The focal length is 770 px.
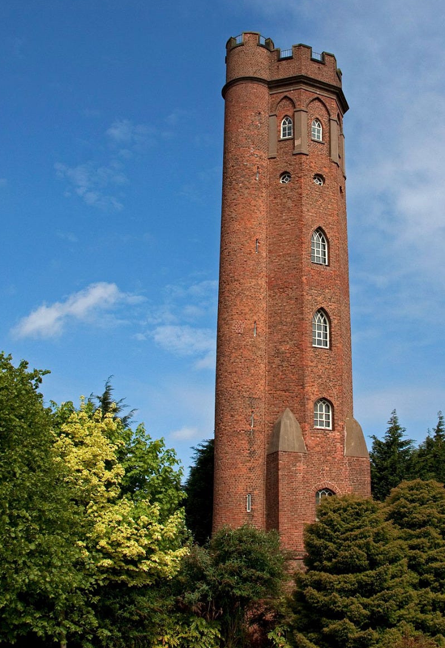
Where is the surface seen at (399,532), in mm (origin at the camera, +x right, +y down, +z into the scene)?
(5978, 7049, 25994)

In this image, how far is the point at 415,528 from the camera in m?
26.6

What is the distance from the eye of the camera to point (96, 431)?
25.7 metres

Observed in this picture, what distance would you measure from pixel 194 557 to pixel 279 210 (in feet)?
53.4

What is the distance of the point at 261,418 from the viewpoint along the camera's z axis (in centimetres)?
3186

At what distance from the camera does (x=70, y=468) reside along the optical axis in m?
24.3

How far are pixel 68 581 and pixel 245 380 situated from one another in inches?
528

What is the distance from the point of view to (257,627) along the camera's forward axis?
86.5 ft

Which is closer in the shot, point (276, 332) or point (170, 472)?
point (170, 472)

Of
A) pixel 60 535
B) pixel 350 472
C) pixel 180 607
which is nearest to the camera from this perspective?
pixel 60 535

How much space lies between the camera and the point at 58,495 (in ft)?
71.9

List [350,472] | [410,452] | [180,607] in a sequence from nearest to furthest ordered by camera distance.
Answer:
[180,607] < [350,472] < [410,452]

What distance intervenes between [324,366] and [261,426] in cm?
374

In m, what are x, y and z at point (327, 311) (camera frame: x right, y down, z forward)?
(4.57, -0.53, 33.45)

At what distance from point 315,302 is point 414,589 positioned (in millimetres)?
12851

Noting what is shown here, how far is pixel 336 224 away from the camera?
35.0 meters

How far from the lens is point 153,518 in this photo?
25143mm

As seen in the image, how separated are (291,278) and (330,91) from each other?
1020 cm

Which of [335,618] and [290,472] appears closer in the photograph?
[335,618]

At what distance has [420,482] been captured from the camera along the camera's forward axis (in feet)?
90.8

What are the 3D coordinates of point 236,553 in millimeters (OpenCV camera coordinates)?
(455, 7530, 25134)

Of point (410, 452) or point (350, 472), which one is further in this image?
point (410, 452)

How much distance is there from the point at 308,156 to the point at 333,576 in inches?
776
